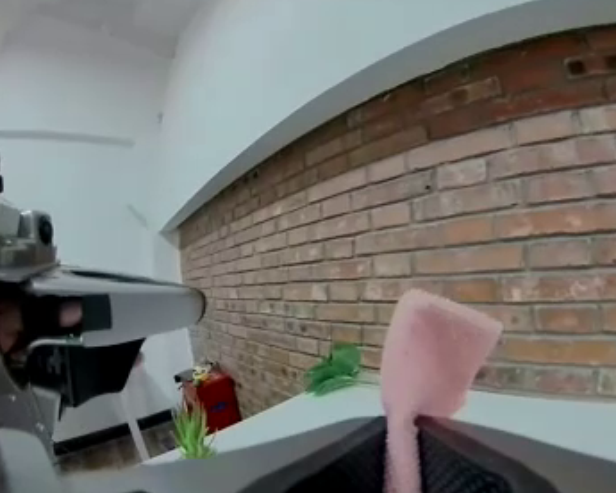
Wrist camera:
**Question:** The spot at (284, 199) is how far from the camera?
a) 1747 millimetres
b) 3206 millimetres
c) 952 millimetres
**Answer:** c

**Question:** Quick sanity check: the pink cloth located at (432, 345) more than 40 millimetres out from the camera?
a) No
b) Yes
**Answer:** b

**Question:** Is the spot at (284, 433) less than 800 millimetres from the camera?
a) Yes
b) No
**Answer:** a

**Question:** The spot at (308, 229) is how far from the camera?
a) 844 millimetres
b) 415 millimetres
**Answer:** a

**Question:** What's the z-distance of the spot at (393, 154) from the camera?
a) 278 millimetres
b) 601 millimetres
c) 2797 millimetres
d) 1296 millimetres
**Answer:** b

